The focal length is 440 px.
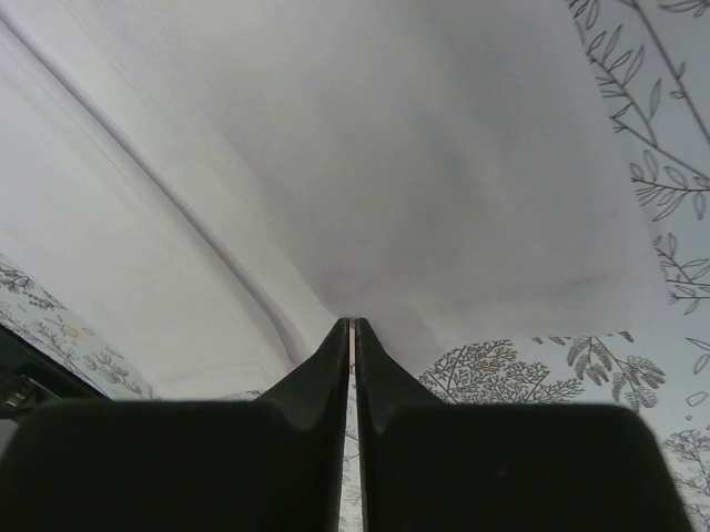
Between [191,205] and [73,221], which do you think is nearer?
[191,205]

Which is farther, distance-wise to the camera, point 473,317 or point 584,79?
point 473,317

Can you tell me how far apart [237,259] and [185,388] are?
0.10 metres

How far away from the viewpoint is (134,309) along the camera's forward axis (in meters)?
0.20

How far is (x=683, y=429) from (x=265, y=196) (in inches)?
7.31

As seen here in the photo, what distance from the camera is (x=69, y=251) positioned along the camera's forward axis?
0.19 metres

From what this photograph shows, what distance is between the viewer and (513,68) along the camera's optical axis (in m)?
0.10

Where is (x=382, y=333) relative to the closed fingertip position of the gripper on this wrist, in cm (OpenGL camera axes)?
(1.2, -0.6, -2.7)

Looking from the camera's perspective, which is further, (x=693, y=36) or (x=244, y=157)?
(x=244, y=157)

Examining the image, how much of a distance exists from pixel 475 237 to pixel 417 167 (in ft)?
0.10

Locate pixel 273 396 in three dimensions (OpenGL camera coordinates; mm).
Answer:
(-16, -24, -82)

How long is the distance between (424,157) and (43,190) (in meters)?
0.15

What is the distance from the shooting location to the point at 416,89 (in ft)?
0.37

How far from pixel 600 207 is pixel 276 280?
0.11m

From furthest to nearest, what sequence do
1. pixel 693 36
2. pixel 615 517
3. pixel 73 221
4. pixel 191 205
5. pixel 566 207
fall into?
1. pixel 73 221
2. pixel 191 205
3. pixel 566 207
4. pixel 693 36
5. pixel 615 517

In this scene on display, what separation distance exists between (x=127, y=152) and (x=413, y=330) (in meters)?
0.12

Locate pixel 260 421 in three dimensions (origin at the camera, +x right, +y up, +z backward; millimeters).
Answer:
(-7, -11, -33)

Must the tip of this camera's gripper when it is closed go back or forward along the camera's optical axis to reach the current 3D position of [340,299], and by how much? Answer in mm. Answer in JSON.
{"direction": "forward", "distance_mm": 20}

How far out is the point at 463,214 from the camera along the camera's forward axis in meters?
0.13

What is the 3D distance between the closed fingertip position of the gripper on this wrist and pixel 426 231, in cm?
4.1

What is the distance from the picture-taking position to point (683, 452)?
18.1cm

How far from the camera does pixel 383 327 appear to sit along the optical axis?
174 mm

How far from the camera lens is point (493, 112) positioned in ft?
0.37

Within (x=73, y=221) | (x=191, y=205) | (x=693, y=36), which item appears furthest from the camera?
(x=73, y=221)

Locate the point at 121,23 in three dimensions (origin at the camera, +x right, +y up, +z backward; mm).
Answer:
(-66, 70, -122)

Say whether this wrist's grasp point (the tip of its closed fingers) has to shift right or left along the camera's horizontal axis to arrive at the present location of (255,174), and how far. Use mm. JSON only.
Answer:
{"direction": "left", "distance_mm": 31}

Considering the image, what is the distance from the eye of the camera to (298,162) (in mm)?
136
